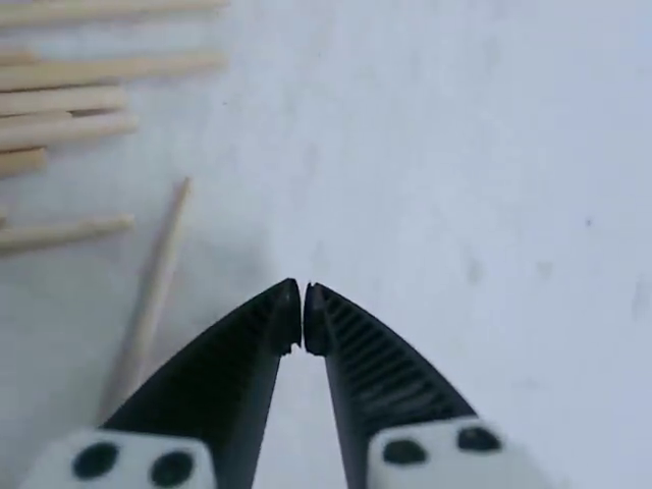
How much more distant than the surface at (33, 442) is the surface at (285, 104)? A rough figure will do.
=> 3 cm
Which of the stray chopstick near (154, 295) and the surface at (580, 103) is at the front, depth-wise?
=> The stray chopstick near (154, 295)
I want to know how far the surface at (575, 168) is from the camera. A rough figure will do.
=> 21 cm
